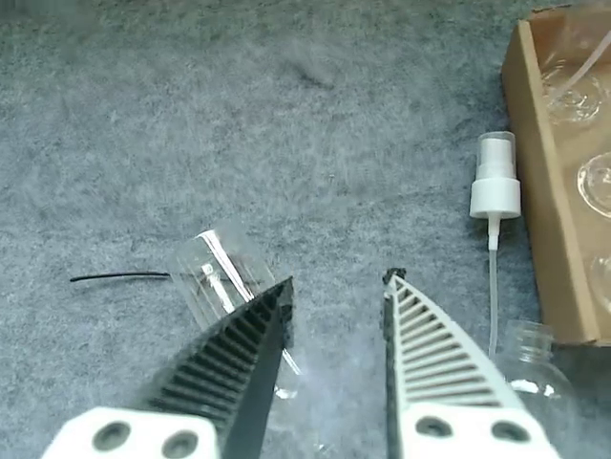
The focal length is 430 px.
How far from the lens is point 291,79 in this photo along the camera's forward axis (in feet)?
0.858

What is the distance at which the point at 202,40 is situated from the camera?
281 mm

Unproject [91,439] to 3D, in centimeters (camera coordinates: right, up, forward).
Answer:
(-3.6, -3.5, 7.2)

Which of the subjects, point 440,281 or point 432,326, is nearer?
point 432,326

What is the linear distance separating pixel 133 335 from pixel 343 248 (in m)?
0.123

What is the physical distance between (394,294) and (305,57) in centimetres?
19.0

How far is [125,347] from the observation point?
23.2cm

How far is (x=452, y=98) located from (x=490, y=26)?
5.2 centimetres

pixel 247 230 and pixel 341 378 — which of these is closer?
pixel 341 378

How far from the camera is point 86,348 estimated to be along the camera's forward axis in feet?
0.774

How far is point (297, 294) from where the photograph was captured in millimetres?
225

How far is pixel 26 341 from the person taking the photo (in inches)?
9.55

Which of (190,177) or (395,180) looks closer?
(395,180)

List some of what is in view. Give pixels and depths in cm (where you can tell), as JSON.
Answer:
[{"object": "clear bottle", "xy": [218, 273]}, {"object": "thin black wire", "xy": [120, 274]}, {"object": "box wall", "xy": [539, 196], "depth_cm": 19.4}]

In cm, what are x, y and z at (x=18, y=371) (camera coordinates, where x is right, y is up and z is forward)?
(-15.9, -7.9, 23.8)

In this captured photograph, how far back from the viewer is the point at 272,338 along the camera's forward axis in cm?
11.8

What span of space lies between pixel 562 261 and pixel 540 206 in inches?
1.18

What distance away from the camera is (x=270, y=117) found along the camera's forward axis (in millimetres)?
257
